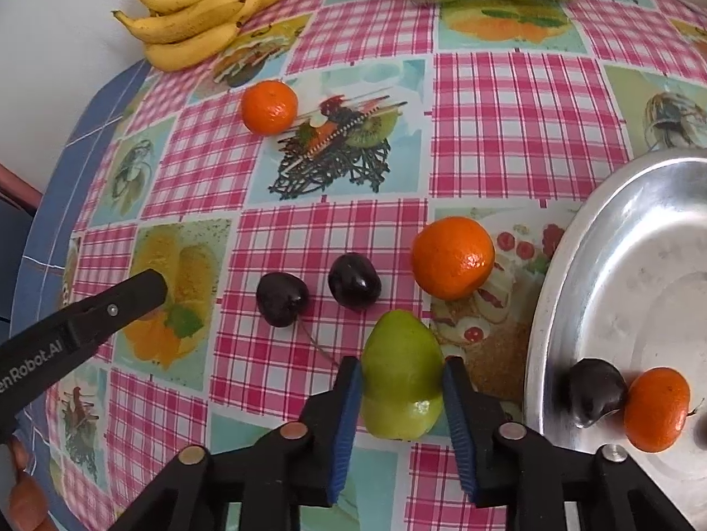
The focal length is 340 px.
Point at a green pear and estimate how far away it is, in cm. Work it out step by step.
Pixel: (401, 351)
Opposite edges: (402, 309), (402, 440)
Span in the image = 440 - 309 = 131 px
Physical span ≈ 5.1 cm
Distance from the camera = focal length · physical span / span in the image = 340 · 5.1 / 131 = 13.2 cm
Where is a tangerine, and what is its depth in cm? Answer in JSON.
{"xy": [657, 408], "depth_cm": 10.1}
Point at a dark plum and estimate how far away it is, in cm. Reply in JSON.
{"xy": [596, 392], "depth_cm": 11.6}
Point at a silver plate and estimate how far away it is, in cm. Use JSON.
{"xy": [671, 240], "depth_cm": 14.3}
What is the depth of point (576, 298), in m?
0.136
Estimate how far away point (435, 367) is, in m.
0.123
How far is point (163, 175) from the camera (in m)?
0.246
